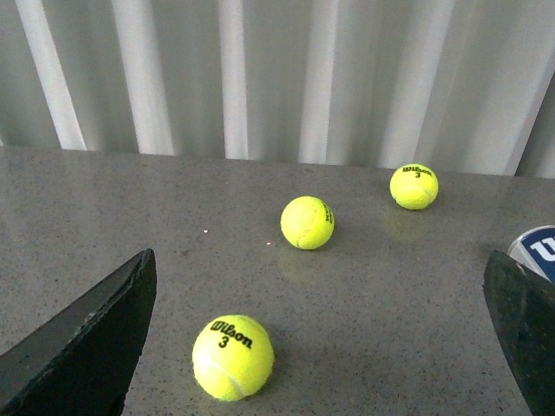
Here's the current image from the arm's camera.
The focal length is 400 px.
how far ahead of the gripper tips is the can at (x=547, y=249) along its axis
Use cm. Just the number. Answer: 20.9
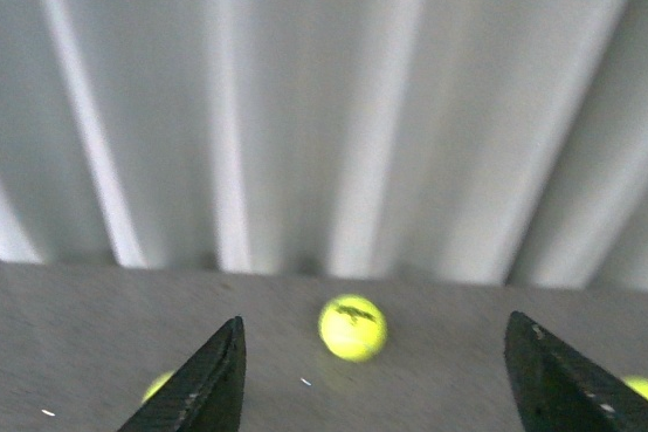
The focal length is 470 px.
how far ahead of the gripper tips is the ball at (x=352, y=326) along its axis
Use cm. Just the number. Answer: 30.7
